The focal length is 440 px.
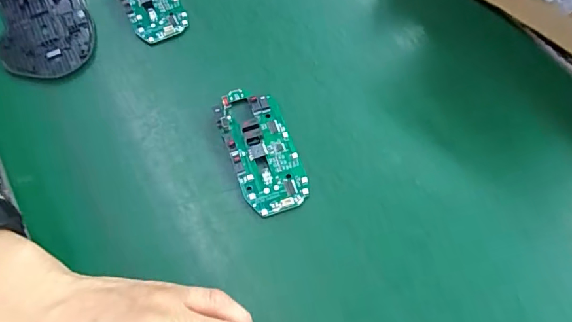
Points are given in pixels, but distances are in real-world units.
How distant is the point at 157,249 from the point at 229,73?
142 mm

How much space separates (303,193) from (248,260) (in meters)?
0.057

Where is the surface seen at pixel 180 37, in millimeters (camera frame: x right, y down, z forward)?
(-85, -100, 348)

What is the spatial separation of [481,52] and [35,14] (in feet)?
1.192

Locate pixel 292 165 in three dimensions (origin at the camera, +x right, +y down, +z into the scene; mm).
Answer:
(4, 3, 306)

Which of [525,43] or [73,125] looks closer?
[73,125]

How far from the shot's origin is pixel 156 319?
0.680 ft

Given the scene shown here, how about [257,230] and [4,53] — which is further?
[4,53]

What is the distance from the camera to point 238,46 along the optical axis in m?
0.344

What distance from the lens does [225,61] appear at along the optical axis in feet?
1.112

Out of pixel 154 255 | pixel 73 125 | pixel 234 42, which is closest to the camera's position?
pixel 154 255

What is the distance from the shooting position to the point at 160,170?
30.2 centimetres

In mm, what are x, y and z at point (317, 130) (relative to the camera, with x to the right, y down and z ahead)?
(23, -22, 320)

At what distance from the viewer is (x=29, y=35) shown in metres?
0.334

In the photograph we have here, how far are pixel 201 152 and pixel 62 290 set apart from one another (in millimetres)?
128

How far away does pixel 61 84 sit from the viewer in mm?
324

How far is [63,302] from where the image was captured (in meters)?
0.208

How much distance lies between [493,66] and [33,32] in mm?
366

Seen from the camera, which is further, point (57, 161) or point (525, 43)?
point (525, 43)

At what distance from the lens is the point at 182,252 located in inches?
10.92

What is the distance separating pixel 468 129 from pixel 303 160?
12.7 centimetres

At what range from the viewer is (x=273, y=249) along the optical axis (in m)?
0.282

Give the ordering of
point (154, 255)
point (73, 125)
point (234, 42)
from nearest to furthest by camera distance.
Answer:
1. point (154, 255)
2. point (73, 125)
3. point (234, 42)
